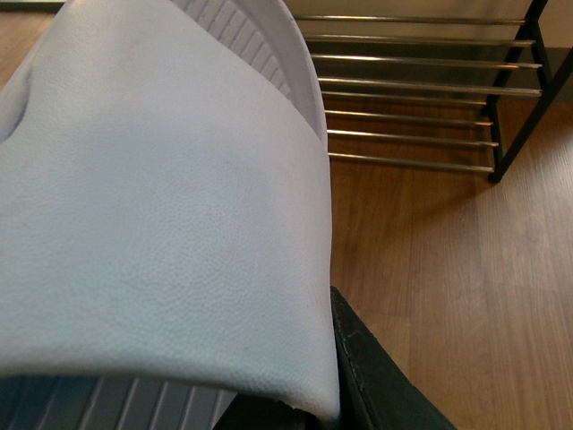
By my estimate, the surface at [316, 390] is 0.061 m from the camera.
From where the picture was taken, the surface at [474, 317] is about 0.493 m away.
The surface at [196, 113] sits 0.069 m from the camera.
Of the pair the surface at [368, 219] and the surface at [211, 169], the one farther out is the surface at [368, 219].
